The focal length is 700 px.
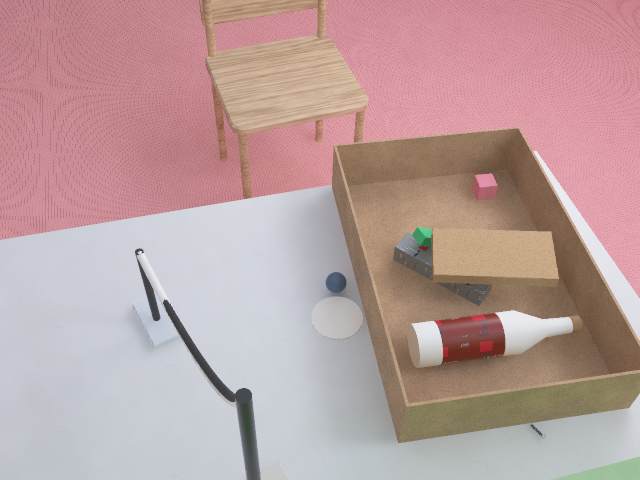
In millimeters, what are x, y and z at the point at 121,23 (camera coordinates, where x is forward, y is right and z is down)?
(3272, -928, -1012)

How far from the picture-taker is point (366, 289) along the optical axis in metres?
1.25

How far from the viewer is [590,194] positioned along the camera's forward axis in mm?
2567

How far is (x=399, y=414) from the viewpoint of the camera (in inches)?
42.99

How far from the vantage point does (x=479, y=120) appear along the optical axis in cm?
284.3

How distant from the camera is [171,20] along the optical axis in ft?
10.82

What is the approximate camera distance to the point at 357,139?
2.26 m

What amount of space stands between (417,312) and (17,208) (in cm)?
172.4

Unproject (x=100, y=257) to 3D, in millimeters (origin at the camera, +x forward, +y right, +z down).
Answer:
(1374, -431, 34)

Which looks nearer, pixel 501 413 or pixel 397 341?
pixel 501 413

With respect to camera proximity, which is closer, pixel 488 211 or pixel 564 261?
pixel 564 261

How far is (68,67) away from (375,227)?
6.964 feet

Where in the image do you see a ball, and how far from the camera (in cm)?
(336, 282), 129.9 cm

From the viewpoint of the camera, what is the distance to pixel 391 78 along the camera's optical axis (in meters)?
3.02

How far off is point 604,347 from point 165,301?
2.482 ft

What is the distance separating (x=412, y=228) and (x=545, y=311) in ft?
1.01

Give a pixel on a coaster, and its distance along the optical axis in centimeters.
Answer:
(337, 318), 128.3 centimeters

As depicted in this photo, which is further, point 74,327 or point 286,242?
point 286,242

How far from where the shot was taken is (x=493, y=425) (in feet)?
3.73
